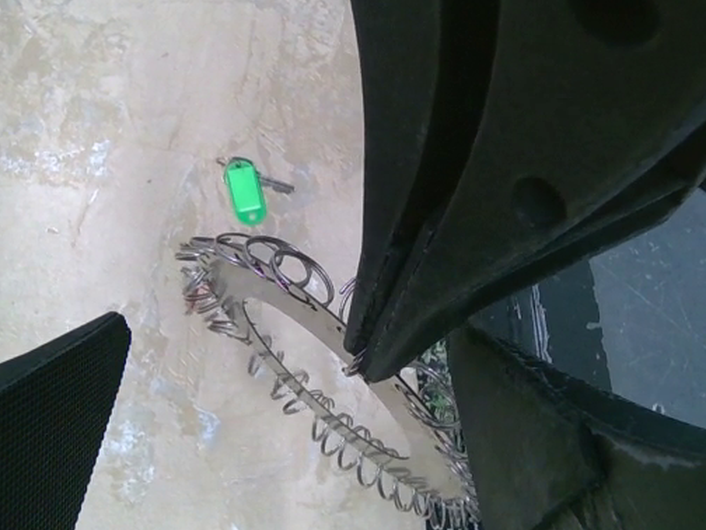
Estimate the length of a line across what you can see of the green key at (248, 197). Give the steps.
Physical span ≈ 5.0 cm
Edges: (236, 159), (256, 223)
Span in the image = √((256 - 236)² + (223 - 159)²) = 67 px
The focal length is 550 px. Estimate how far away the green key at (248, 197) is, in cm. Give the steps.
Distance = focal length · physical span / span in the image = 550 · 5.0 / 67 = 41.0 cm
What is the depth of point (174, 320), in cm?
36.5
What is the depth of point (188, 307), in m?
0.366
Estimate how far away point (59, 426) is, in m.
0.106
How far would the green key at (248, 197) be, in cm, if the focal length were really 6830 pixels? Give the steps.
Distance = focal length · physical span / span in the image = 6830 · 5.0 / 67 = 509.7 cm
